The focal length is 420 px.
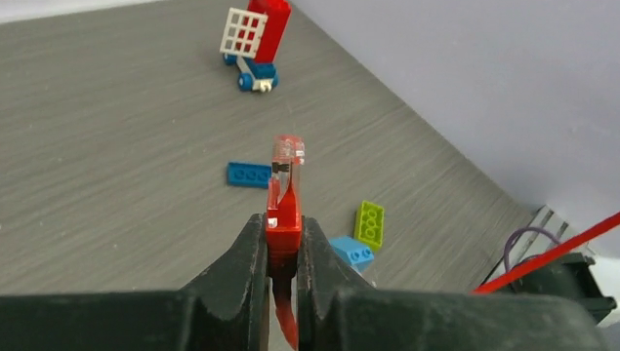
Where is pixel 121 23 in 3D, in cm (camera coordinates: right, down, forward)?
(-30.6, -24.6, 66.5)

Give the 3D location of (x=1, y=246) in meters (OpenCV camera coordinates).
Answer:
(-0.303, 0.070, 0.395)

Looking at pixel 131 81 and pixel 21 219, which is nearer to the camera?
pixel 21 219

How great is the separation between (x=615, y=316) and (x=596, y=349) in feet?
1.650

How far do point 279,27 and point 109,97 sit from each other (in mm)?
257

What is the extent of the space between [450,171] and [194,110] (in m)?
0.436

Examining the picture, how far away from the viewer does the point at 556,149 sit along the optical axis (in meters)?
0.698

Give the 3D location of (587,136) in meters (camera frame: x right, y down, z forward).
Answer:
(0.424, -0.061, 0.664)

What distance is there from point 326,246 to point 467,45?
28.21 inches

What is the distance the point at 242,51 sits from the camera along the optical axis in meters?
0.625

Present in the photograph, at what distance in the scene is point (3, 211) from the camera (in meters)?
0.415

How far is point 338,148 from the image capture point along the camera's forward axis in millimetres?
663

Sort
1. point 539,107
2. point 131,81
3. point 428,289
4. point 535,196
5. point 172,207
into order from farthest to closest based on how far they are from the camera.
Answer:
point 535,196, point 539,107, point 131,81, point 428,289, point 172,207

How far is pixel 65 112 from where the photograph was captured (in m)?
0.519

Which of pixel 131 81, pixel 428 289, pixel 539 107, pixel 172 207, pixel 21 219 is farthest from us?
pixel 539 107

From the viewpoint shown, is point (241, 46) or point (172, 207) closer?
point (172, 207)

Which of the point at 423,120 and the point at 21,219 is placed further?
the point at 423,120

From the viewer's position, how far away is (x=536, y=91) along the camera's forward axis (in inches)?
27.06

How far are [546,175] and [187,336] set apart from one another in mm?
800

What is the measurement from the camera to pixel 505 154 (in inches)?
29.66

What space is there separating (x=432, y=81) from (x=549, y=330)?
2.660ft

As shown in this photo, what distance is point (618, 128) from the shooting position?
63.3 centimetres

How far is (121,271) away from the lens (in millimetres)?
423
